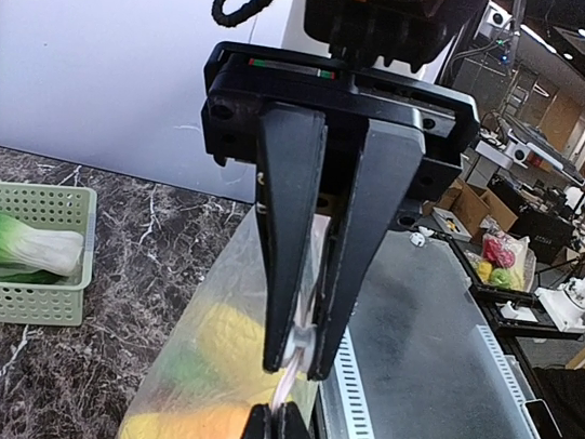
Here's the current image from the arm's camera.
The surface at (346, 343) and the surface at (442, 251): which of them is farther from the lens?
From the camera's viewpoint, the farther of the surface at (346, 343) and the surface at (442, 251) is the surface at (442, 251).
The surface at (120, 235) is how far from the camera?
The distance from the camera to the surface at (120, 235) is 567 millimeters.
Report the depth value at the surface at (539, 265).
From the look of it, the surface at (539, 265) is 3253 millimeters from the camera.
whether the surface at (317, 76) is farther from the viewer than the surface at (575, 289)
no
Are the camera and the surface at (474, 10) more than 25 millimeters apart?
yes
